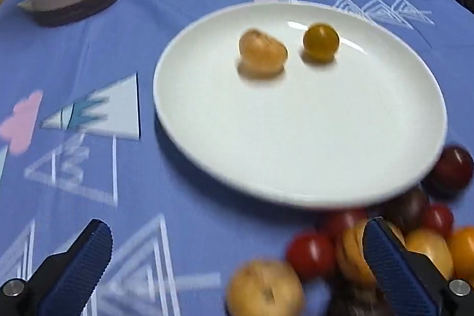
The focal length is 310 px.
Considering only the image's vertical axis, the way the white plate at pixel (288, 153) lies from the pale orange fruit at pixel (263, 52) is down.
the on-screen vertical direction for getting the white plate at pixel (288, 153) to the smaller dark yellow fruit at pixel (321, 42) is up
